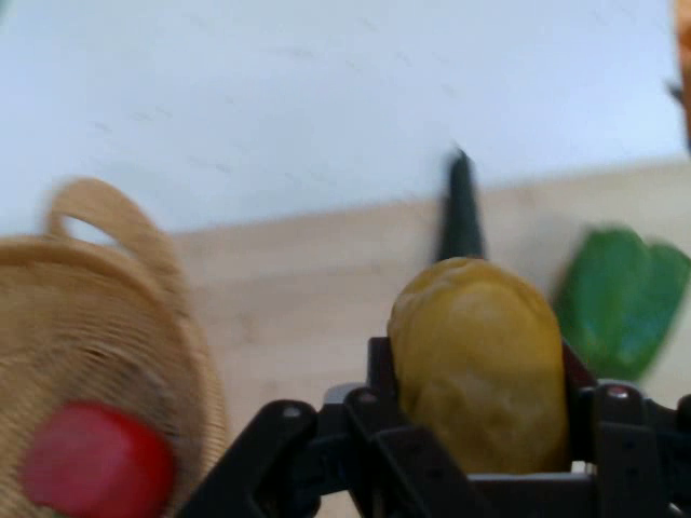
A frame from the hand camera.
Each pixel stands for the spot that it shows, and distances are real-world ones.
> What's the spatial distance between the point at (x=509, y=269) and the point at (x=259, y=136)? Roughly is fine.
225 millimetres.
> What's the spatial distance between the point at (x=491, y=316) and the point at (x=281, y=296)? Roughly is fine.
309 millimetres.
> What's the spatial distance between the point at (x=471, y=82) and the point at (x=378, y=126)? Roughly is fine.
83 millimetres.
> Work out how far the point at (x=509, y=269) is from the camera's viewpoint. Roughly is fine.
441 millimetres.
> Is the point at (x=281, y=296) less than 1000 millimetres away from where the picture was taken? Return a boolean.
True
